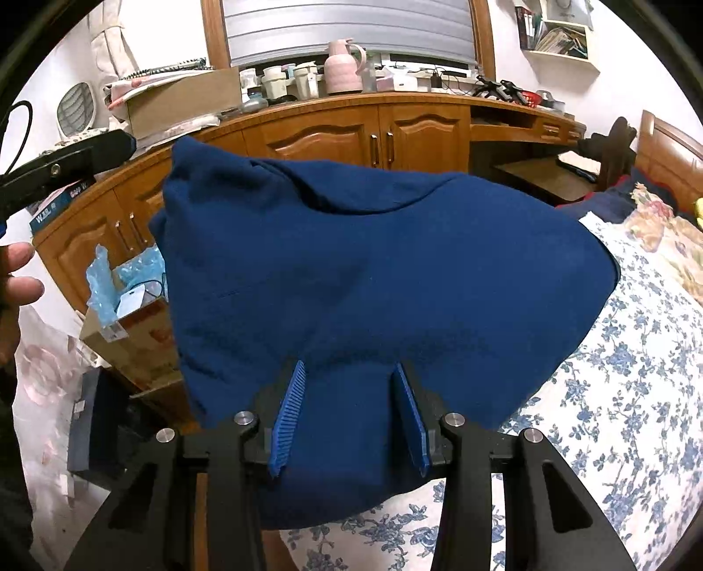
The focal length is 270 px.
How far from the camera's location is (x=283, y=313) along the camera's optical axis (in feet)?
0.433

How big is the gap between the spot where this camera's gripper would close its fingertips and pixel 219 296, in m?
0.080

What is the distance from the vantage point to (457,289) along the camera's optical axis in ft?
0.448

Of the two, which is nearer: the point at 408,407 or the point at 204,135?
the point at 408,407

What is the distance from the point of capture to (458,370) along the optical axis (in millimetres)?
116

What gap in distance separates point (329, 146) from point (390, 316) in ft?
2.348

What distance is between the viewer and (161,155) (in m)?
0.486

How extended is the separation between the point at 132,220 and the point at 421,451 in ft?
2.649

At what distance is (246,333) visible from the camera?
12.6cm

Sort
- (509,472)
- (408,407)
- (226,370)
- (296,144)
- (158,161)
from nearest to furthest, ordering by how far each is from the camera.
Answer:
(509,472), (408,407), (226,370), (158,161), (296,144)

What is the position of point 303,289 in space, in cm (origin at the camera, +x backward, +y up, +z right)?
(-13.7, 0.7, -2.4)

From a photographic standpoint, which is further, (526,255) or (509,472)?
(526,255)

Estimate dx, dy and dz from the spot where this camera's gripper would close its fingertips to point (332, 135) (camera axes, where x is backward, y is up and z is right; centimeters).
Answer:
(-53.4, 50.7, -5.1)

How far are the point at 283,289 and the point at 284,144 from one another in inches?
25.83

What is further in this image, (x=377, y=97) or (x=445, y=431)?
(x=377, y=97)

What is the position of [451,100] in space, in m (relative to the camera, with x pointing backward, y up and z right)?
(-0.710, 0.702, 0.347)

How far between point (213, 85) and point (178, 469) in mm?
765

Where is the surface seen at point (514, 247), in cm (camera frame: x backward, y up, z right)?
(-15.4, 3.7, 10.6)

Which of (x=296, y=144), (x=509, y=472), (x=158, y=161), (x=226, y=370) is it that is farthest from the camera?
(x=296, y=144)

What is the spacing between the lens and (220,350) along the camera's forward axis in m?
0.121

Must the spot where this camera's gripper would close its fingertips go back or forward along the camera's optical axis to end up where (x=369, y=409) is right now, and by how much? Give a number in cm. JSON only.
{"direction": "back", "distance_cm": 2.4}

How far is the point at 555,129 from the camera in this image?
866 millimetres

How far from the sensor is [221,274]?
13.7 centimetres

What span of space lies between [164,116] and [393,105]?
2.160 ft

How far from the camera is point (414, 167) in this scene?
0.841 m

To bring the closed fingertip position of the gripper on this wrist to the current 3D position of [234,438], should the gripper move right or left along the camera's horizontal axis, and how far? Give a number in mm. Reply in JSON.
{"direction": "left", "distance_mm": 32}

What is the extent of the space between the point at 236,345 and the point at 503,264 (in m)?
0.155
